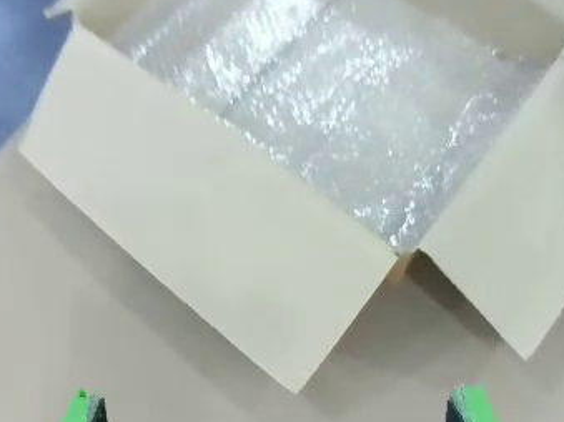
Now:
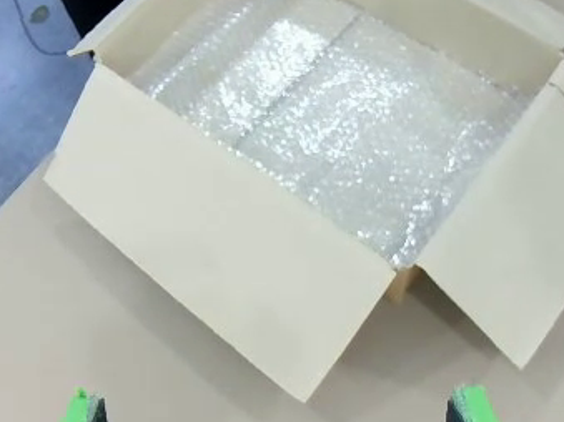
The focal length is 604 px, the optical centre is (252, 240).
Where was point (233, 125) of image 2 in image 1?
[221, 92]
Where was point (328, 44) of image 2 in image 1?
[323, 7]
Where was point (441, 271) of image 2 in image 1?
[445, 256]
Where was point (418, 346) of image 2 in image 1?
[416, 332]
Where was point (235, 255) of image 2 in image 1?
[222, 234]
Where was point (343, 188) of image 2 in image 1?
[338, 162]
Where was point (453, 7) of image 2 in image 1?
out of view
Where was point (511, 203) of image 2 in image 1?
[520, 184]
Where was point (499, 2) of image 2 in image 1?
out of view
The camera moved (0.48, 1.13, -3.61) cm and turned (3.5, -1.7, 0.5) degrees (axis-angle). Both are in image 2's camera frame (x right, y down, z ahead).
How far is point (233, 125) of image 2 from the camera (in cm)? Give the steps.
Match in image 1: (221, 92)
Lens distortion: small
Without the rotation = (221, 92) rotated by (-3.5, 1.7, -0.5) degrees = (238, 131)
Shift in y = 131 - 125 = 6 px, too small to triangulate
Estimated depth ≈ 60.0 cm
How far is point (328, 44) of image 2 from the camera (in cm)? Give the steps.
Match in image 1: (323, 7)
Lens distortion: too large to triangulate
Estimated depth ≈ 61.8 cm
